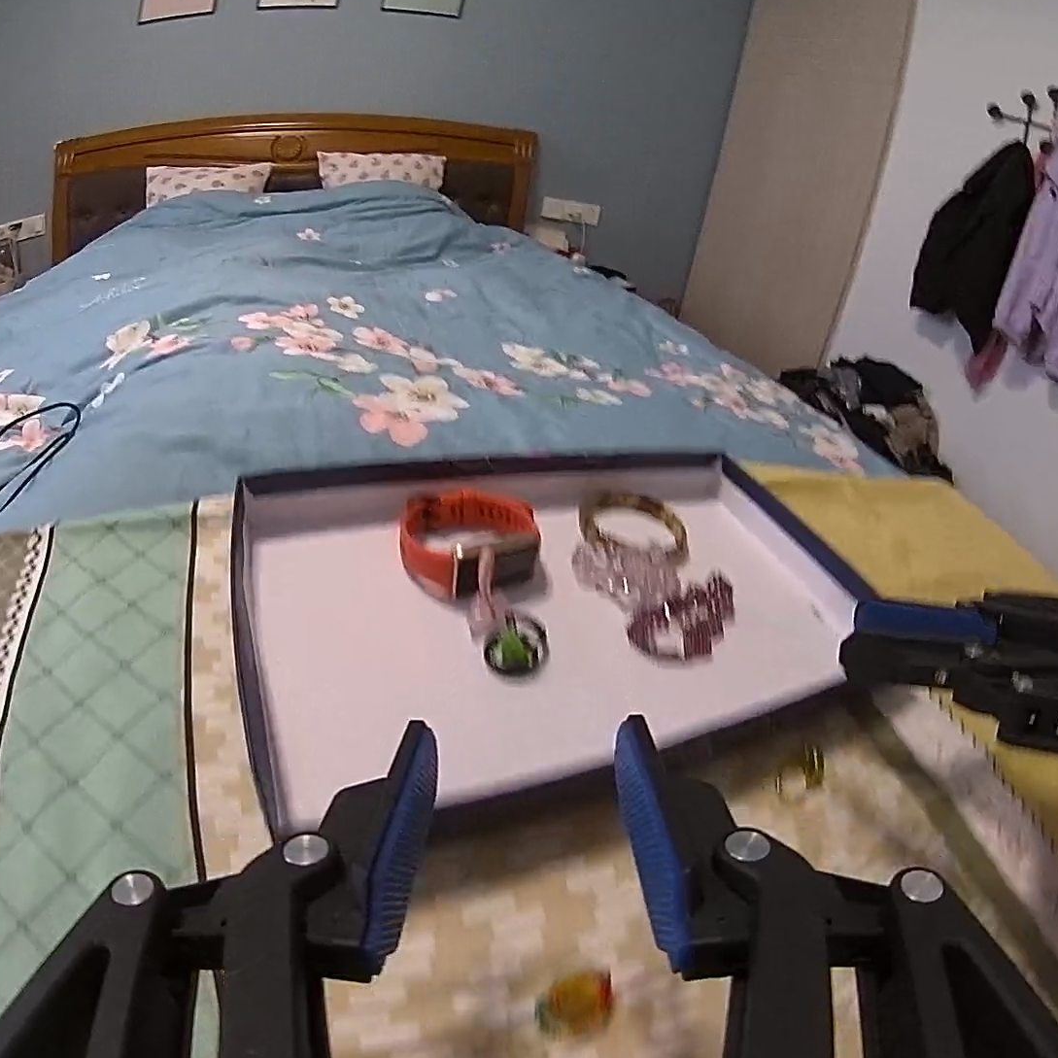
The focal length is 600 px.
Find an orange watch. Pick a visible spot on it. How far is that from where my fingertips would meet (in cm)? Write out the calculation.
Where the fingertips would meet: pixel (524, 738), depth ≈ 13.1 cm
Orange watch: pixel (447, 571), depth ≈ 25.6 cm
Forward = object depth - fingertip depth = 25.6 - 13.1 = 12.5 cm
Right of the fingertips ≈ -3.3 cm
Down from the fingertips ≈ -3.9 cm
Distance = sqrt(forward^2 + right^2 + down^2) = sqrt(12.5^2 + (-3.3)^2 + (-3.9)^2) = 13.5 cm
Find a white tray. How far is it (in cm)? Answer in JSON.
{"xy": [350, 650], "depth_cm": 23.2}
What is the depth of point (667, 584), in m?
0.293
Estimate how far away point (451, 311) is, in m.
0.986
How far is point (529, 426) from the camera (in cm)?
58.6
